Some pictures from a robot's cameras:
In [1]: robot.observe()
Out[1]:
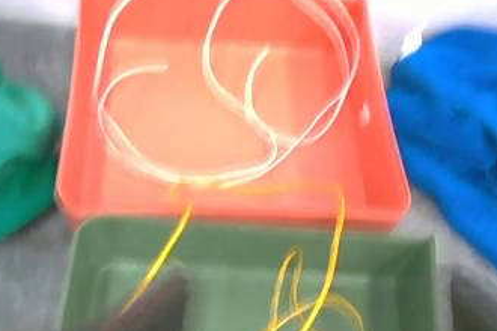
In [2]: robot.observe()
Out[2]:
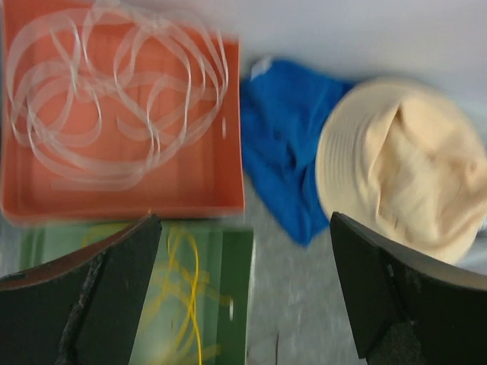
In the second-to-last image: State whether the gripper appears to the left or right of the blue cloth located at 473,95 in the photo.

Left

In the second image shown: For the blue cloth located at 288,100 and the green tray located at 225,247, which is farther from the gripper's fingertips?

The blue cloth

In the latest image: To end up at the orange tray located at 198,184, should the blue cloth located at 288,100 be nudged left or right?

Left

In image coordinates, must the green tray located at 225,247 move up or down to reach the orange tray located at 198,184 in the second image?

Up

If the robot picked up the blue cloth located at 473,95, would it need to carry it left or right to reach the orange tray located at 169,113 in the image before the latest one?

Left

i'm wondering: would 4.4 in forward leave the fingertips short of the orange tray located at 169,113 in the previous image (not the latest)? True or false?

True

